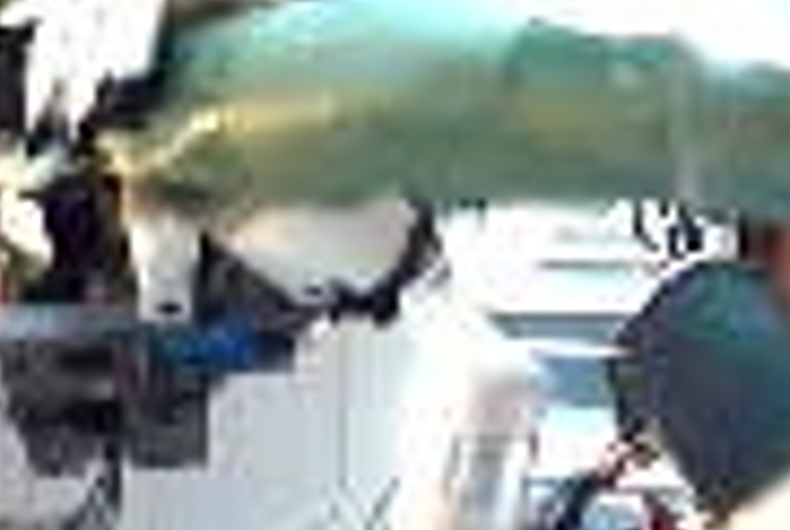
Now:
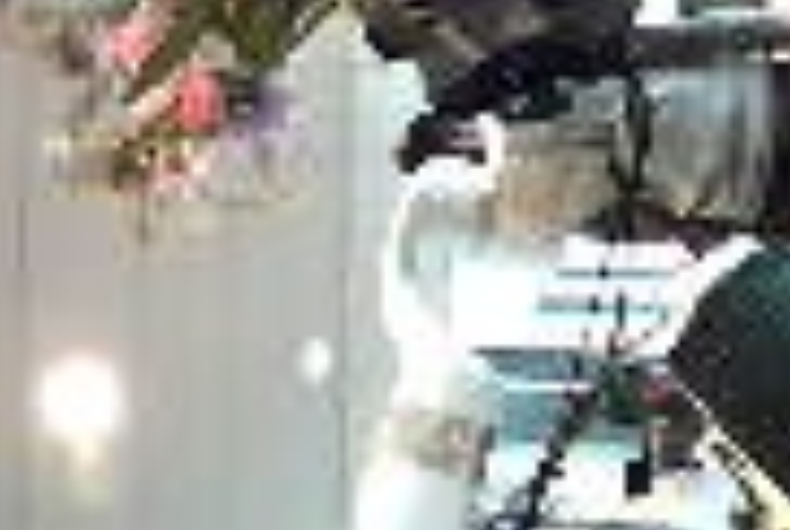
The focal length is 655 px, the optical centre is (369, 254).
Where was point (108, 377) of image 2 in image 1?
hidden
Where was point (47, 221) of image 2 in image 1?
hidden
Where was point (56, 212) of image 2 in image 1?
hidden
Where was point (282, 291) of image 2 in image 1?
hidden
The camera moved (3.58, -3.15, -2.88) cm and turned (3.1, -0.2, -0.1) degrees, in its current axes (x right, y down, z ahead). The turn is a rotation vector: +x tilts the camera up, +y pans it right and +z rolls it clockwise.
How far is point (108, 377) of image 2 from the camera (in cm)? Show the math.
Same point in image 1: hidden, so can't triangulate
Depth ≈ 217.7 cm
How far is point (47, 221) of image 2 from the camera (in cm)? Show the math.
Same point in image 1: hidden, so can't triangulate
Depth ≈ 197.4 cm
